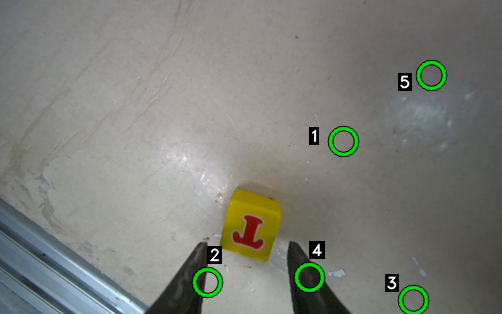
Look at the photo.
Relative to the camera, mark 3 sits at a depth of 0.114 m.
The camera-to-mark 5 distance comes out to 0.096 m.
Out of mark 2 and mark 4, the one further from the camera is mark 2.
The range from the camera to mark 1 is 0.105 m.
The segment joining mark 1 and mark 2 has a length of 0.129 m.
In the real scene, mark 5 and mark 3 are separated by 0.130 m, point to point.
